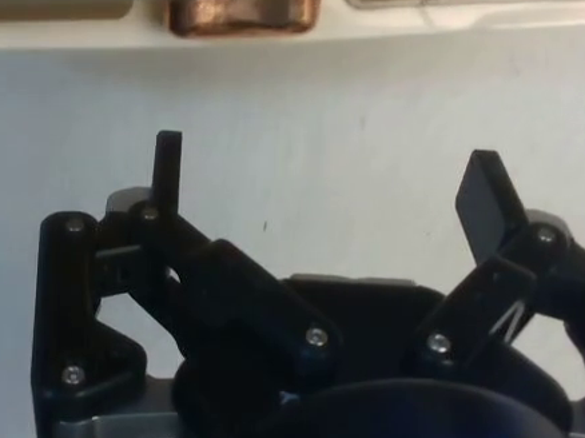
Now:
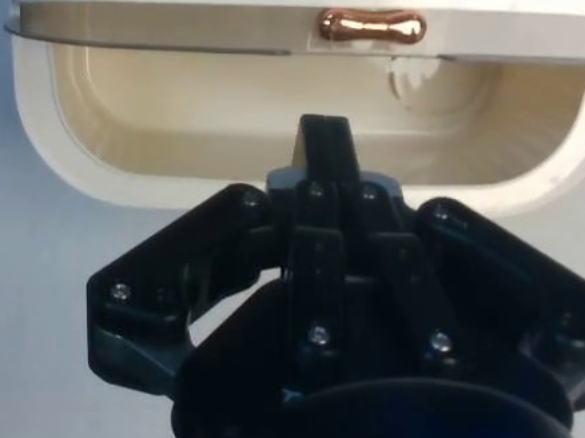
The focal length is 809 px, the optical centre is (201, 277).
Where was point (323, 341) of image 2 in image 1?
moved
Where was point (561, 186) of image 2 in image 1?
out of view
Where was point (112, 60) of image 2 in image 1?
out of view
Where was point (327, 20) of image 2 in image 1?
out of view
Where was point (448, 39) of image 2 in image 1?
out of view
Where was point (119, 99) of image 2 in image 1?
out of view
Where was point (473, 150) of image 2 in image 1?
out of view
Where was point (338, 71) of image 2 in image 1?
out of view
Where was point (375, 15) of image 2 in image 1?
out of view
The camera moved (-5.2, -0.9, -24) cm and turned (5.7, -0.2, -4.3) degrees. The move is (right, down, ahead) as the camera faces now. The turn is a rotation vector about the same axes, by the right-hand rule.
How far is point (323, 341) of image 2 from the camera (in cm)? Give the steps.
Same point in image 1: it moved, so can't triangulate
Depth by eye ≈ 13.3 cm
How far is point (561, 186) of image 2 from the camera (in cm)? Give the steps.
Same point in image 1: out of view, so can't triangulate
Depth by eye ≈ 47.4 cm
